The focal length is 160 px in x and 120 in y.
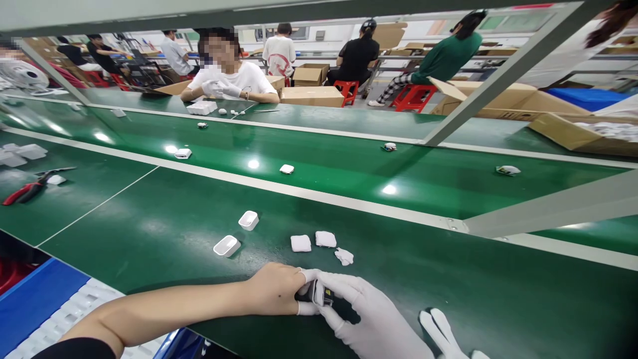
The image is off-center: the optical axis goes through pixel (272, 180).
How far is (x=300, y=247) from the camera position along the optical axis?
1.030 feet

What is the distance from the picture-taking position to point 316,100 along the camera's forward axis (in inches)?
49.26

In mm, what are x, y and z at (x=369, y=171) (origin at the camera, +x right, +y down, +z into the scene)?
(305, -37, 499)

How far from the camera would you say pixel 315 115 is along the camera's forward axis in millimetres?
810

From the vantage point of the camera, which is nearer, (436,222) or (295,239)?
(295,239)

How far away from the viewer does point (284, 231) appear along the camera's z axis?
1.156 ft

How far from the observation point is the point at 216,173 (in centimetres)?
50.9

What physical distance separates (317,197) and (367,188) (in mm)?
154

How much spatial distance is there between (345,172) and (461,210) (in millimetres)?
299

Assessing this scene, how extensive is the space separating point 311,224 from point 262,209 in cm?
12.6

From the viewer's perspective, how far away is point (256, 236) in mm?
348

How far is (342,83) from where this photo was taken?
7.461 ft

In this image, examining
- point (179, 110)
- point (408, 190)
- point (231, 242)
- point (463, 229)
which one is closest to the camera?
point (231, 242)

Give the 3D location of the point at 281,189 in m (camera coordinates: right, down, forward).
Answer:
(0.025, 0.034, 0.448)

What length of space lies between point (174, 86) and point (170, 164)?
151.9 centimetres

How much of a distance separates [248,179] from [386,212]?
382 millimetres

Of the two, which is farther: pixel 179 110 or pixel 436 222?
pixel 179 110

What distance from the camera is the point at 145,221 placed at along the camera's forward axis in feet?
1.29

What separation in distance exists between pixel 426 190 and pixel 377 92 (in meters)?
4.59

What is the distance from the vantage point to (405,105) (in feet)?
7.34

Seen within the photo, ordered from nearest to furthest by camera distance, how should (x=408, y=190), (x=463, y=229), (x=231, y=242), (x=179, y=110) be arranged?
(x=231, y=242) < (x=463, y=229) < (x=408, y=190) < (x=179, y=110)

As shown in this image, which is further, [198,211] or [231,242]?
[198,211]

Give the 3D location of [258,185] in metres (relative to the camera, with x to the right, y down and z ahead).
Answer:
(-0.041, 0.018, 0.465)
